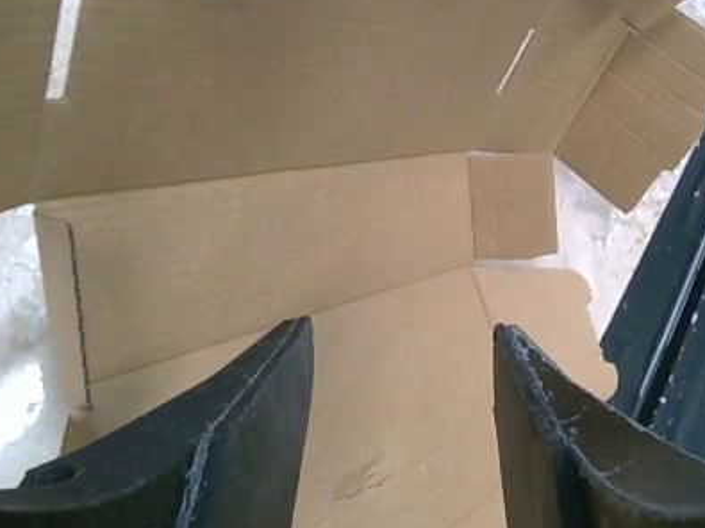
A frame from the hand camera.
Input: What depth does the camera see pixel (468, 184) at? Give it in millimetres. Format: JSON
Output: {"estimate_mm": 298}
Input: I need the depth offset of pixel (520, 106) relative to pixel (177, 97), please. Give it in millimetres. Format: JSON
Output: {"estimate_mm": 103}
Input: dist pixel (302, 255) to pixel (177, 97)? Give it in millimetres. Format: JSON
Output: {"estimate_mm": 76}
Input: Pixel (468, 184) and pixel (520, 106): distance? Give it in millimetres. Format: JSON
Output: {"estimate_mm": 40}
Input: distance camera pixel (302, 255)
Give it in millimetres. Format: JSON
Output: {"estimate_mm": 243}
